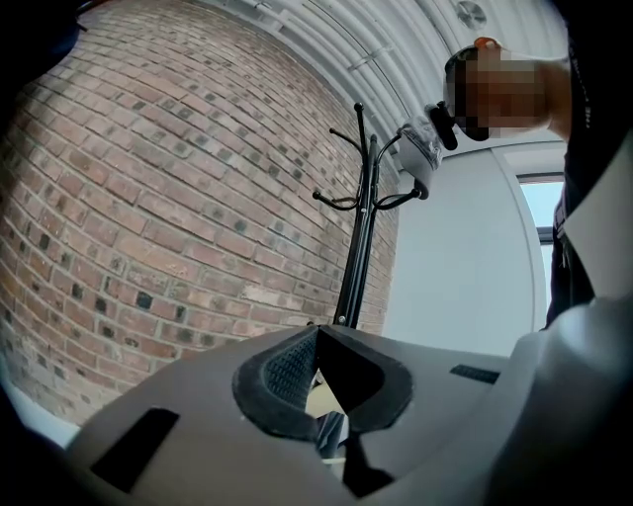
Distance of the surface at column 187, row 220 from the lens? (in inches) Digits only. 12.6
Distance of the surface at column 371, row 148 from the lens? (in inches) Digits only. 17.2
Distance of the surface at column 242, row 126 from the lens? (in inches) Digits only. 16.0
